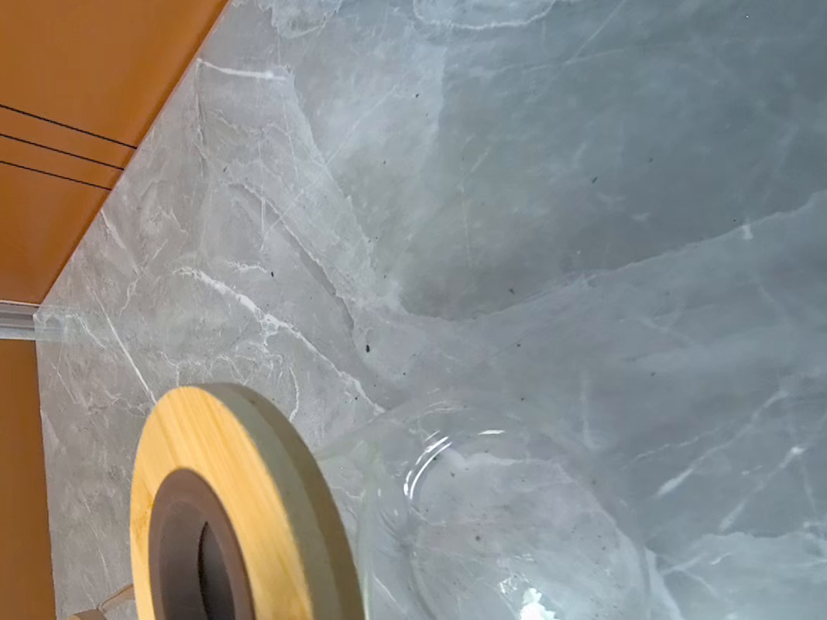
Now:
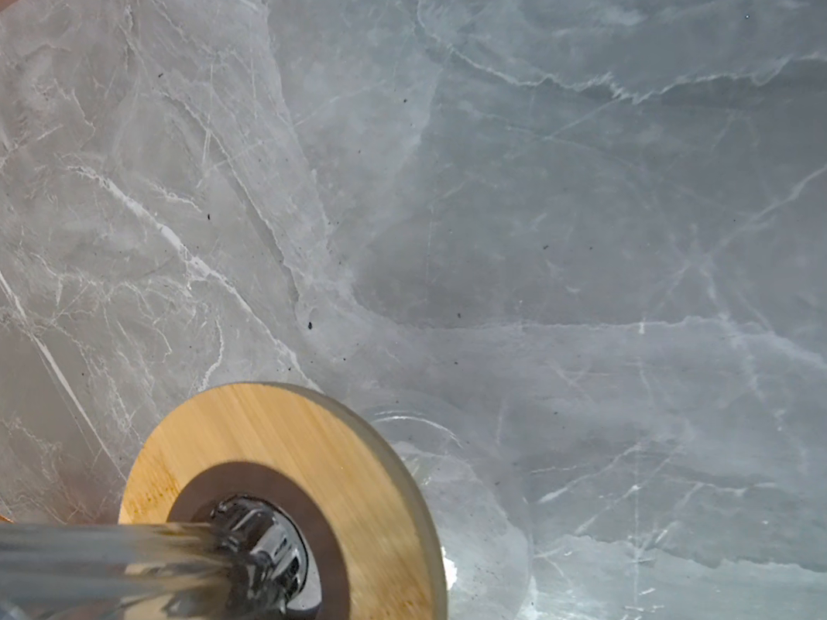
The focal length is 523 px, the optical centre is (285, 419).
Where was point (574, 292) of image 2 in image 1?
[642, 219]
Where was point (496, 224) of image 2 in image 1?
[532, 177]
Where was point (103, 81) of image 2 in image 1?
[189, 192]
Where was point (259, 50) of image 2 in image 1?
[291, 112]
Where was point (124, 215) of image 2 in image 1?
[213, 297]
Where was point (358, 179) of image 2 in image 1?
[388, 189]
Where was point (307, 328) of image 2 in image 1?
[365, 352]
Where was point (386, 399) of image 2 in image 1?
[452, 407]
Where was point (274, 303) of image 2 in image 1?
[334, 336]
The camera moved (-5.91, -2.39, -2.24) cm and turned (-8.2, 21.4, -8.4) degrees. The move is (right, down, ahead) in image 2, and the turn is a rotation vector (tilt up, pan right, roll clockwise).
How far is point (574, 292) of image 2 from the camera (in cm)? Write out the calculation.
Match in image 1: (642, 219)
Lens distortion: small, but non-square pixels can throw off triangulation
Estimated depth ~ 20.4 cm
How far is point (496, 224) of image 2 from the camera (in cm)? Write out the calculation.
Match in image 1: (532, 177)
Lens distortion: small, but non-square pixels can throw off triangulation
Estimated depth ~ 21.8 cm
